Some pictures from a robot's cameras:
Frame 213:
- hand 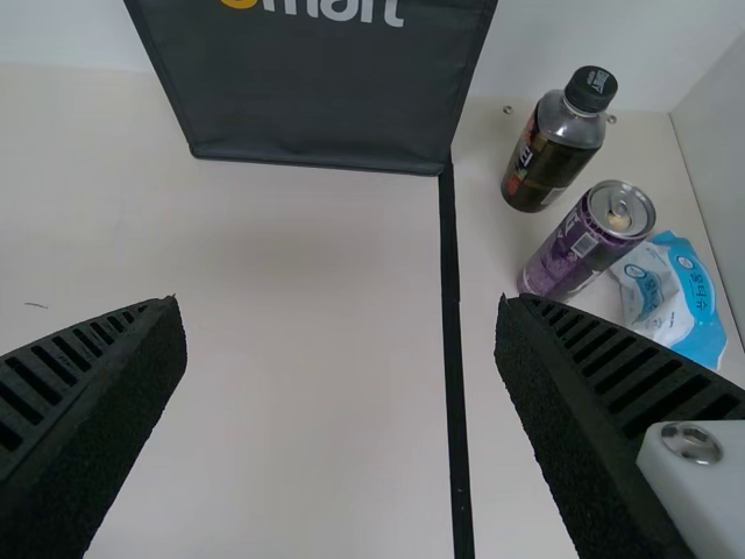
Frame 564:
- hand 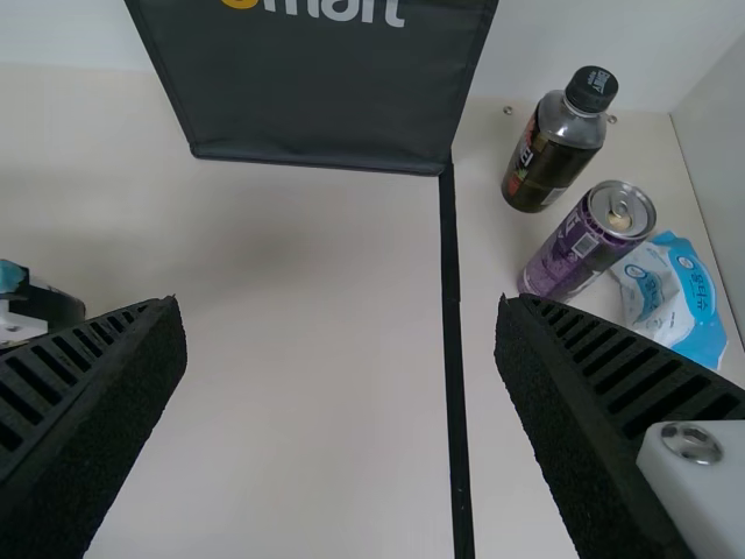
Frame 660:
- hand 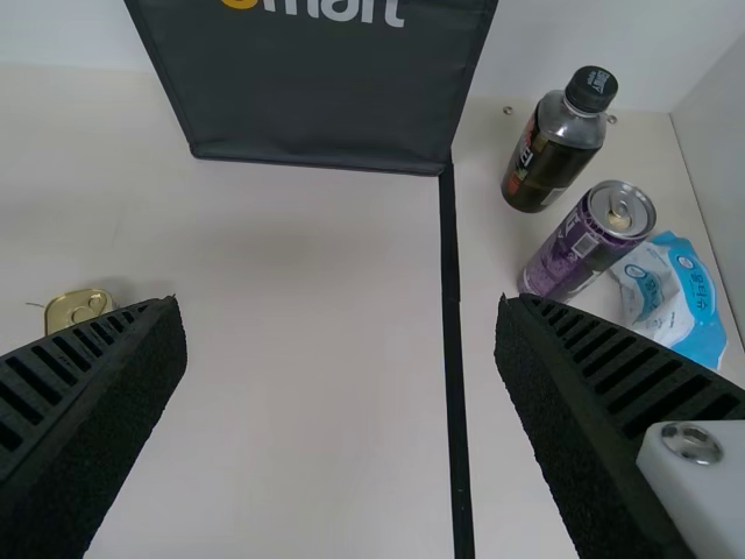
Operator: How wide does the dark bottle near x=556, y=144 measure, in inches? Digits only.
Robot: 3
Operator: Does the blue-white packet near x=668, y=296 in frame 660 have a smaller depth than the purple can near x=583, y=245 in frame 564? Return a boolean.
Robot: False
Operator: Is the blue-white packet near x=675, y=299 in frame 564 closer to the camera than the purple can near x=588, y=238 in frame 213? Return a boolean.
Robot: False
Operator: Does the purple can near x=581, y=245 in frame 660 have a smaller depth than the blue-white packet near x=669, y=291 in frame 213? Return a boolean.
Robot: True
